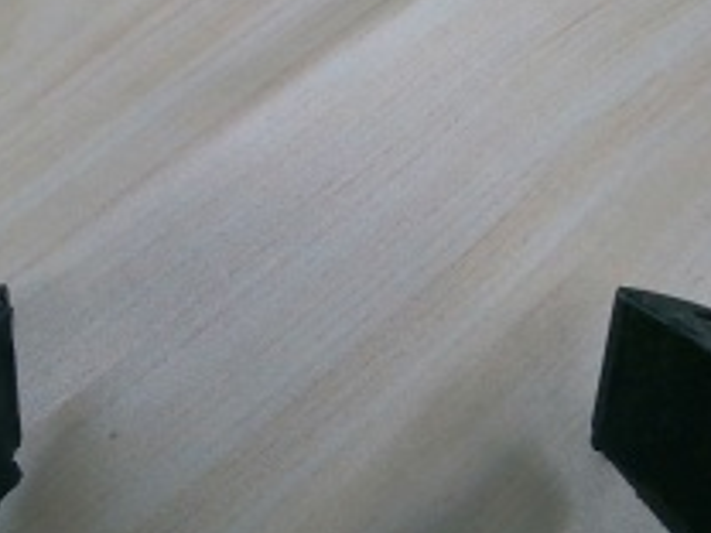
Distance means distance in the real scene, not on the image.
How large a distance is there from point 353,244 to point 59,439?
0.058 meters

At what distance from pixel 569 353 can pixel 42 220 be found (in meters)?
0.091

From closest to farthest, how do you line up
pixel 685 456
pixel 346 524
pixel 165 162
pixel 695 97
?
pixel 685 456
pixel 346 524
pixel 165 162
pixel 695 97

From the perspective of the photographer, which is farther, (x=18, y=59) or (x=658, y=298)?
(x=18, y=59)

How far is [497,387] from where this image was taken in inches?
4.77

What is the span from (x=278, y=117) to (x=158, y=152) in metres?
0.023

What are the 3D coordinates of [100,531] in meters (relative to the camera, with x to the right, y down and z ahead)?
(-0.037, 0.039, 0.103)

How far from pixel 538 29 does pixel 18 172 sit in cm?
10.5

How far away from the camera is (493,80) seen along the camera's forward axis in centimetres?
14.8

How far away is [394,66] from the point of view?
14.7 cm

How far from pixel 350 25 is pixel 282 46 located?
1.5 centimetres

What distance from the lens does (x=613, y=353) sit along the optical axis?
0.096 metres

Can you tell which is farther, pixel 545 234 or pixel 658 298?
pixel 545 234

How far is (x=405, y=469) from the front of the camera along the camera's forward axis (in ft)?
0.372

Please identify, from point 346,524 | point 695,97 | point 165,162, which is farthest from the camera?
point 695,97

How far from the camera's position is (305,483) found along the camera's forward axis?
110mm

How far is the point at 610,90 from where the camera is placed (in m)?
0.150

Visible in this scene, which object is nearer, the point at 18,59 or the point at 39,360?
the point at 39,360

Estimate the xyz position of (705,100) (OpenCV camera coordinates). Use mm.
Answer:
(65, -31, 152)

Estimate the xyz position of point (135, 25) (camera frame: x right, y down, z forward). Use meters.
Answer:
(-0.044, -0.048, 0.144)

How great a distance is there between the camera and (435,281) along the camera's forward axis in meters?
0.128

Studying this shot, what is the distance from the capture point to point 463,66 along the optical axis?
0.149 metres
